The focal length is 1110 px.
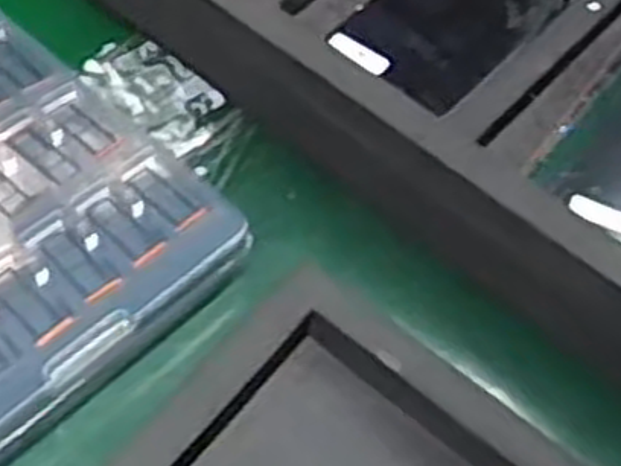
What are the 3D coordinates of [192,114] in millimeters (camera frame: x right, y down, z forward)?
(-62, -62, 577)

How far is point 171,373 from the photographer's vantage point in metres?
0.488

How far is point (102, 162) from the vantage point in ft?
1.703

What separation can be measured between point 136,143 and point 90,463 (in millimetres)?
153

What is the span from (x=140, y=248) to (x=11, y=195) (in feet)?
0.216

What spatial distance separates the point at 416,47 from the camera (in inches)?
21.47

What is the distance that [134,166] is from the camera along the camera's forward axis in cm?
51.8

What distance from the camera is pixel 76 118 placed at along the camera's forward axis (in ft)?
1.743

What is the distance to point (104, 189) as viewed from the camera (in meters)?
0.506

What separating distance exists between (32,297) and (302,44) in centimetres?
17.3

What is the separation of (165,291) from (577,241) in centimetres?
17.7

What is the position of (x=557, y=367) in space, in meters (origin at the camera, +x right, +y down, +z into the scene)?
(0.111, 0.060, 0.519)

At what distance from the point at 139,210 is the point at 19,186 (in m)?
0.057

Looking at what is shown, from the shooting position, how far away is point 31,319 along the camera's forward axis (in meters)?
0.463

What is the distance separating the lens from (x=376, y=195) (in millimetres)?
532

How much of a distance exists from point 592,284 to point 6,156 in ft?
0.877

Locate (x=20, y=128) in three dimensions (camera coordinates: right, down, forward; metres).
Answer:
(-0.139, -0.050, 0.517)

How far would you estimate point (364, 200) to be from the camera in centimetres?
54.0
